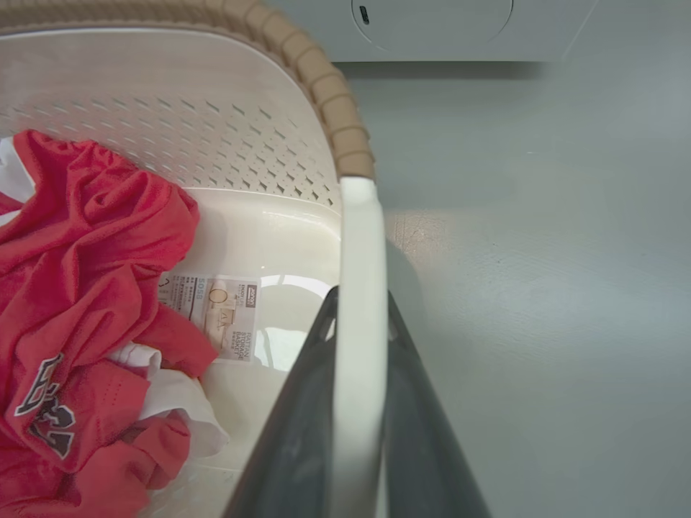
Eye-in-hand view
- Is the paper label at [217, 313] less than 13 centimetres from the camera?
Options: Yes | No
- No
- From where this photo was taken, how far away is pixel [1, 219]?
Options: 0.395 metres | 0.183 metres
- 0.183 metres
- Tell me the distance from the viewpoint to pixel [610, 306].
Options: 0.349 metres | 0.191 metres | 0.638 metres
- 0.191 metres
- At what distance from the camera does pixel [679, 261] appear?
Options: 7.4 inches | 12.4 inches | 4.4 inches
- 7.4 inches
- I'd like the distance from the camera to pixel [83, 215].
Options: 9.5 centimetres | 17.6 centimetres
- 17.6 centimetres
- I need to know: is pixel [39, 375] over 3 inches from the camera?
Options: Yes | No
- Yes
